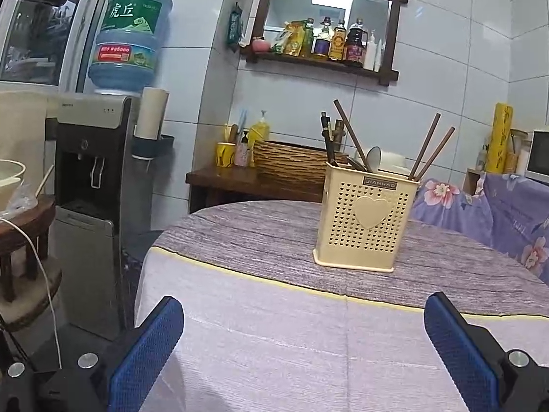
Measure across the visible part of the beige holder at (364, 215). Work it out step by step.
Physical size ~ 13.6 cm
Edges: (320, 213), (405, 227)
Size in pixels = sqrt((405 - 320)**2 + (227 - 213)**2) = 86 px
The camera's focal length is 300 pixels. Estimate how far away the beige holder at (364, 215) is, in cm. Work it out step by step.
Depth = focal length * physical size / size in pixels = 300 * 13.6 / 86 = 47.4 cm
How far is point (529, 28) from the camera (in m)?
1.05
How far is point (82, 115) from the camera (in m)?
0.75
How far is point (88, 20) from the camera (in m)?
0.77
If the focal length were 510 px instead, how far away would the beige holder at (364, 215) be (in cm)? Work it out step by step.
Depth = focal length * physical size / size in pixels = 510 * 13.6 / 86 = 80.7 cm
